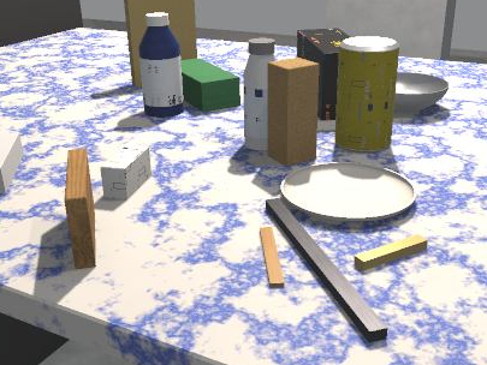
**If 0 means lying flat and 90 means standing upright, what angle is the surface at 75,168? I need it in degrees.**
0 degrees

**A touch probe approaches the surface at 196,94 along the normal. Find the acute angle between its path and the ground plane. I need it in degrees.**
0 degrees

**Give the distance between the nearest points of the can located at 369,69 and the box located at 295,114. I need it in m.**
0.04 m

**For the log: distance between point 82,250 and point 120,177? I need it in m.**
0.13 m

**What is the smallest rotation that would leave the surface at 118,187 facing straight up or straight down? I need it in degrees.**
90 degrees

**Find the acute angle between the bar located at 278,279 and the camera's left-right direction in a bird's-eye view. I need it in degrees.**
86 degrees

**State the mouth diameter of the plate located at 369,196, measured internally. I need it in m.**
0.13 m

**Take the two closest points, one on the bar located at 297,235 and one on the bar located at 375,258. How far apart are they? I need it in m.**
0.02 m

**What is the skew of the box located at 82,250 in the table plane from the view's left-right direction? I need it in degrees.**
77 degrees

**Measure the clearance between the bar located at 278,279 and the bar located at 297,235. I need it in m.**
0.01 m

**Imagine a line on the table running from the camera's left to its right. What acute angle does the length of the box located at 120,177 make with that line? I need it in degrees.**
75 degrees

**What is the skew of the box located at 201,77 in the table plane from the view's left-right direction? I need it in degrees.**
62 degrees

